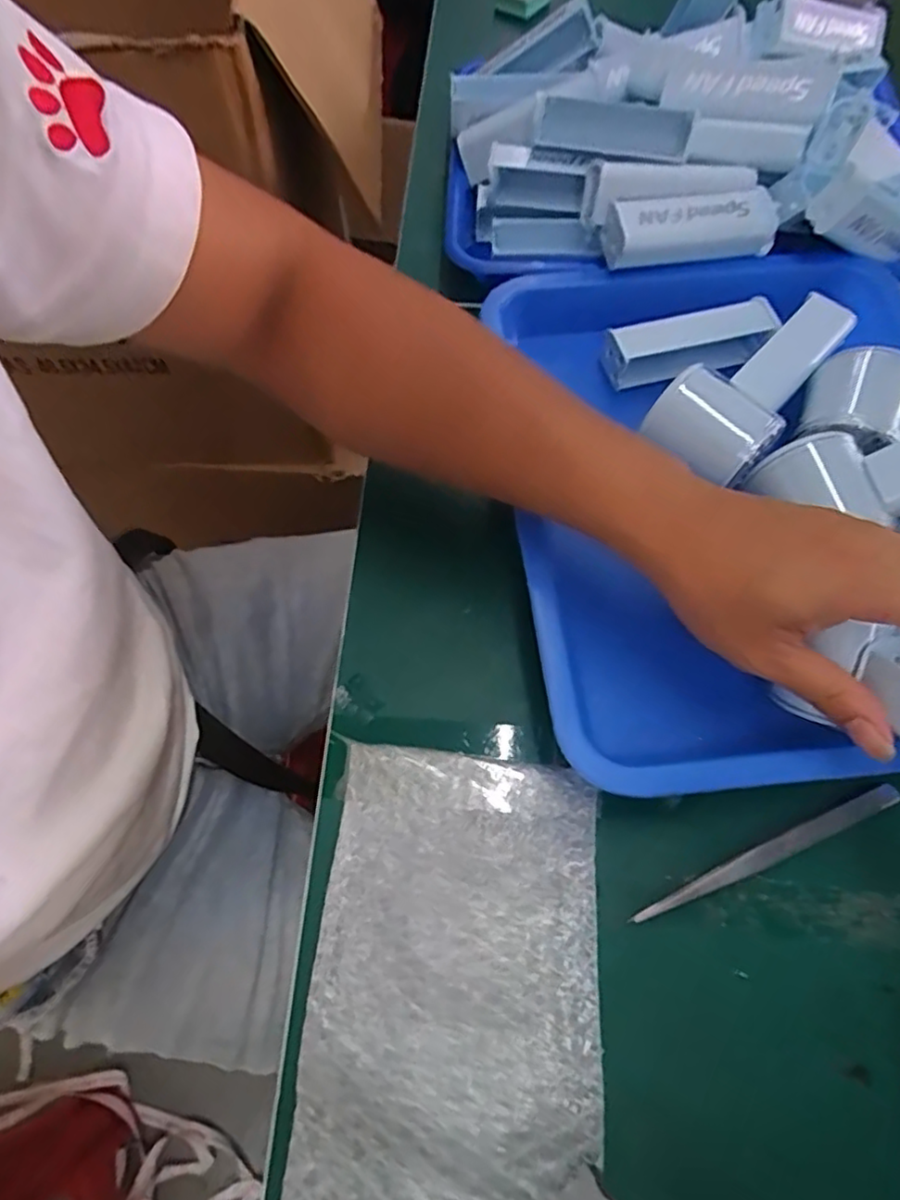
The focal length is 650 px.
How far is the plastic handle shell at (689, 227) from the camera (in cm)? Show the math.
Opposite edges: (599, 238), (778, 218)
True size ≈ 11.1 cm
Size in pixels = √((778 − 599)² + (238 − 218)²) = 180 px
Distance from the camera = focal length × true size ÷ size in pixels = 650 × 11.1 ÷ 180 = 40.1 cm
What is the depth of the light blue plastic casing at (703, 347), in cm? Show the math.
Opposite edges: (601, 362), (781, 323)
True size ≈ 11.4 cm
Size in pixels = √((781 − 601)² + (362 − 323)²) = 184 px
Distance from the camera = focal length × true size ÷ size in pixels = 650 × 11.4 ÷ 184 = 40.3 cm
